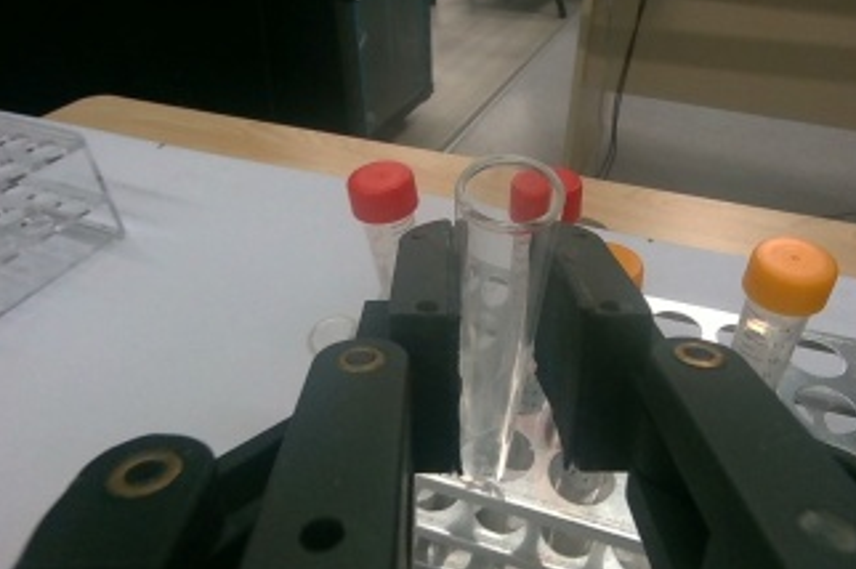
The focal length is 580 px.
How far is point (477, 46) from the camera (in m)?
2.768
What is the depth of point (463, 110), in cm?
219.1
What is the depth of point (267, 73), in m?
1.460
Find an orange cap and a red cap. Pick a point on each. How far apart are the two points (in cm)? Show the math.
Orange cap: pixel (793, 269), depth ≈ 14.7 cm
Red cap: pixel (381, 182), depth ≈ 17.4 cm
Gap across the image ≈ 11.2 cm
Depth gap = 17.4 − 14.7 = 2.7 cm
Straight-line distance = √(gap across the image² + depth gap²) = √(11.2² + 2.7²) = 11.5 cm
